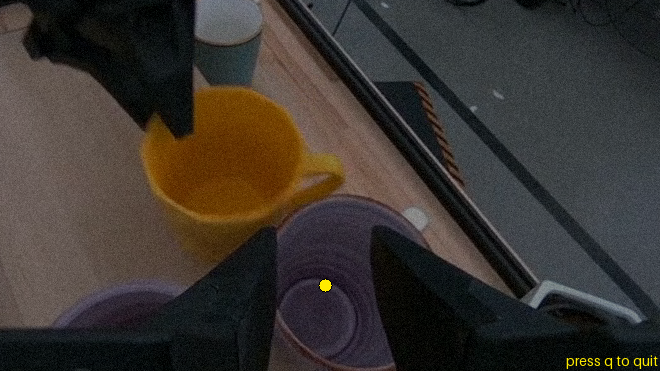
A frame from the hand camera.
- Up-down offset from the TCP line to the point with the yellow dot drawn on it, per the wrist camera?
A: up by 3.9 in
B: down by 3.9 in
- B: down by 3.9 in
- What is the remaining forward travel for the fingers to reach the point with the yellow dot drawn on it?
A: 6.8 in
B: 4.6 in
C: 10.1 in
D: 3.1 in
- B: 4.6 in
